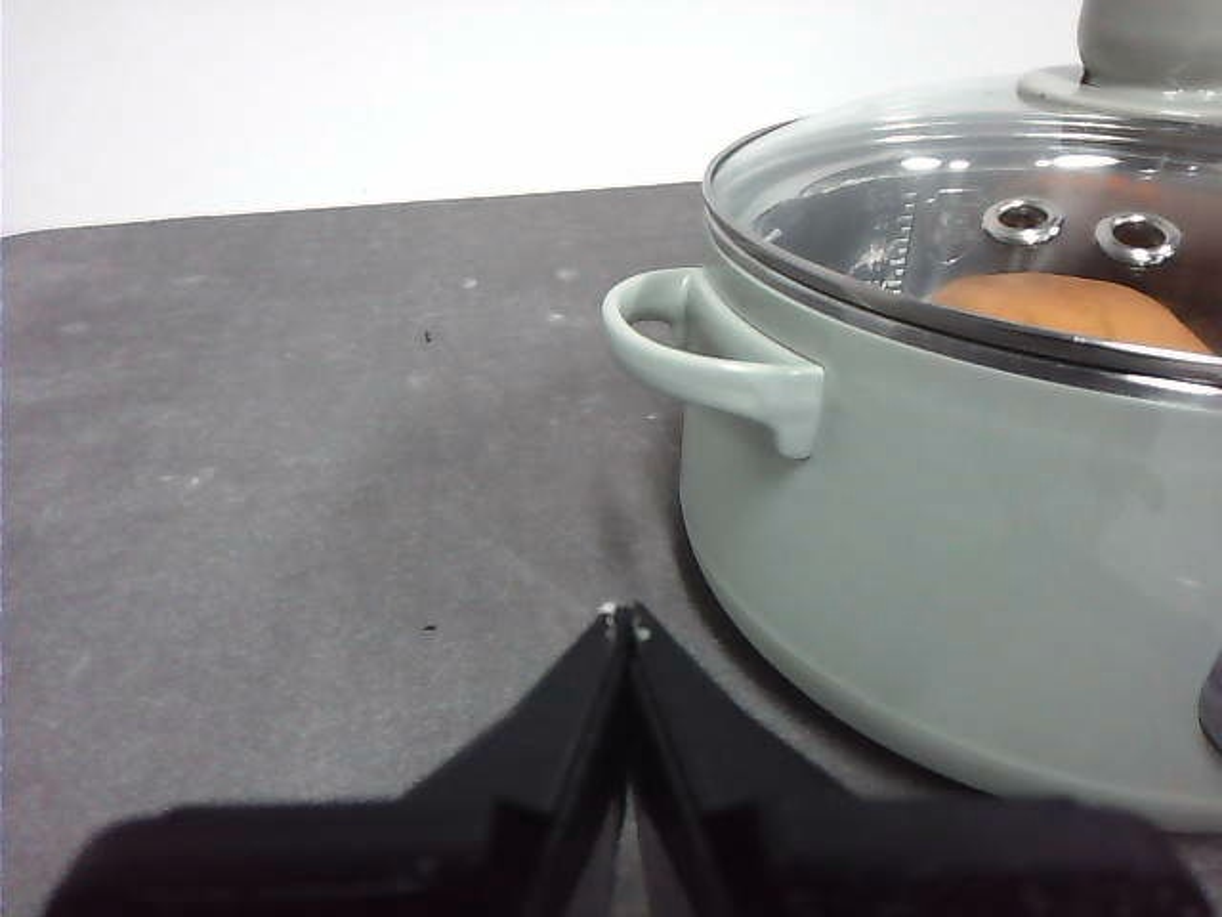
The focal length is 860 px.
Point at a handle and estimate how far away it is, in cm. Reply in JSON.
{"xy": [716, 356], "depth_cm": 23.0}
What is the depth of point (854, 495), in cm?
21.1
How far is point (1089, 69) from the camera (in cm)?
22.9
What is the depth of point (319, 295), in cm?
56.2
